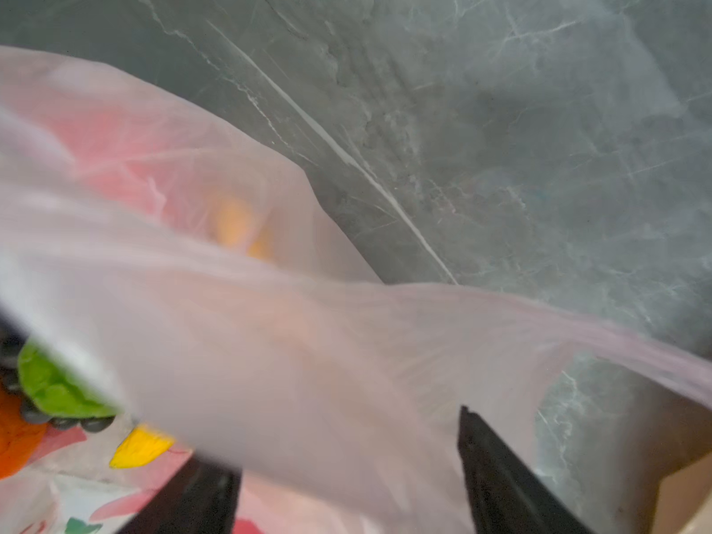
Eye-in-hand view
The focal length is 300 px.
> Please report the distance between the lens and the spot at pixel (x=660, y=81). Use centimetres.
20.2
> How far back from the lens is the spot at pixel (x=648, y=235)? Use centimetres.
21.2
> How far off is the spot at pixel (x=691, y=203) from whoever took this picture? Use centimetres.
21.2
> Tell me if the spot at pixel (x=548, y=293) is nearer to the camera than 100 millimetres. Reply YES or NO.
NO.
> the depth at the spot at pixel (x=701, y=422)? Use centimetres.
22.9
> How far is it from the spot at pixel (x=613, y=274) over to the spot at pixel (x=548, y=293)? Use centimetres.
4.8
